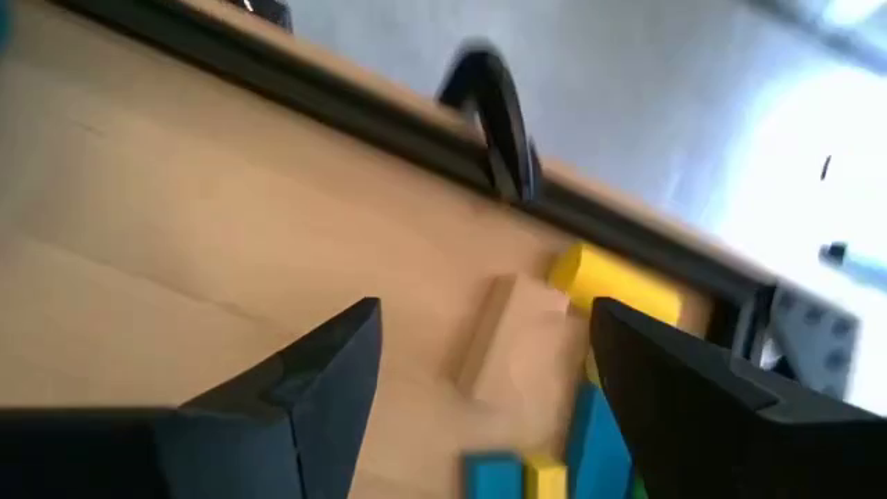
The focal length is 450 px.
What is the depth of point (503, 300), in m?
0.22
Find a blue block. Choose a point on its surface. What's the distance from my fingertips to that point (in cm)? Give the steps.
Where the fingertips would meet: at (486, 324), depth ≈ 10.9 cm
Blue block: at (494, 470), depth ≈ 21.6 cm
Ahead = object depth - fingertip depth = 21.6 - 10.9 = 10.7 cm
Right of the fingertips ≈ 1.4 cm
Down from the fingertips ≈ 8.9 cm
Total distance = sqrt(ahead^2 + right^2 + down^2) = sqrt(10.7^2 + 1.4^2 + 8.9^2) = 14.0 cm
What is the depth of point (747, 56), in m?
1.47
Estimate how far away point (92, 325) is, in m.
0.20
